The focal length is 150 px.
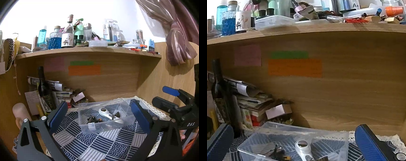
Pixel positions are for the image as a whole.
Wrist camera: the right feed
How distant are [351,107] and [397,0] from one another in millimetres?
366

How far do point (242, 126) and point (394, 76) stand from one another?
1.818 feet

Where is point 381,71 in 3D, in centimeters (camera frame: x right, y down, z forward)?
(23.9, -3.2, 42.3)

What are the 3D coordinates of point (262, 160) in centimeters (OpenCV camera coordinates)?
(-9.2, 17.3, 27.3)

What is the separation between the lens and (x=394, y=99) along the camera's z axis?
42.5 centimetres

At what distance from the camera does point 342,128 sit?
502 mm

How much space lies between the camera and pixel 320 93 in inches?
19.69

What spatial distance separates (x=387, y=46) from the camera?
398 mm

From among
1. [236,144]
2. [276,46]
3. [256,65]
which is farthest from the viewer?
[256,65]

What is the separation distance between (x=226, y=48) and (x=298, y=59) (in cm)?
34.5

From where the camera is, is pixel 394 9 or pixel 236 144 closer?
pixel 394 9

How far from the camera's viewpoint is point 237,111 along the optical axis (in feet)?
1.524

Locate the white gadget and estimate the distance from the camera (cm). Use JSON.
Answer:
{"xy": [308, 155], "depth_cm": 34.6}

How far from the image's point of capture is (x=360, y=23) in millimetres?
224

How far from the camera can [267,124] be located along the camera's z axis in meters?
0.426

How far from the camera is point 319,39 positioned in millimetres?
458

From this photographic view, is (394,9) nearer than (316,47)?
Yes

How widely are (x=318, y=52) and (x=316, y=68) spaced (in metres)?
0.054
